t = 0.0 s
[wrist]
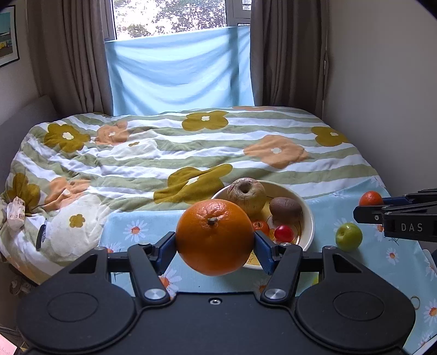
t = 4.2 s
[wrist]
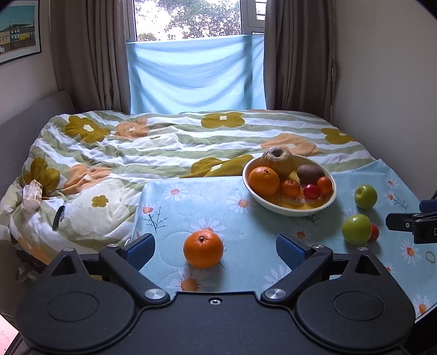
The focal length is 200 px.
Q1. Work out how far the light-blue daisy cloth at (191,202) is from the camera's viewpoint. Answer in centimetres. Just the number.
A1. 40.0

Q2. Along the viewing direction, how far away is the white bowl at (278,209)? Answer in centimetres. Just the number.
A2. 32.6

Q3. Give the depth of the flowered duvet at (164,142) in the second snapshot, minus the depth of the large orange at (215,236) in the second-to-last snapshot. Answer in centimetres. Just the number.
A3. 89.3

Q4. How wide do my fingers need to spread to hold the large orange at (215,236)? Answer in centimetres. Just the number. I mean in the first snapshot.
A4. 5.3

